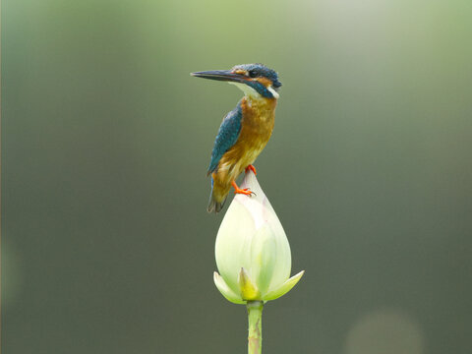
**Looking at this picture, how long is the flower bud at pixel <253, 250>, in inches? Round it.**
3 inches.

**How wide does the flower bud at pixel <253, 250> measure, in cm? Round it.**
5 centimeters.

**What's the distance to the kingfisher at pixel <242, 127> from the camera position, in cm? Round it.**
61 centimeters.

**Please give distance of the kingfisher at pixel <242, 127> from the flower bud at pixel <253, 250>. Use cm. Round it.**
17 centimeters.

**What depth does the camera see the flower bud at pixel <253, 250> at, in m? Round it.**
0.46 meters.

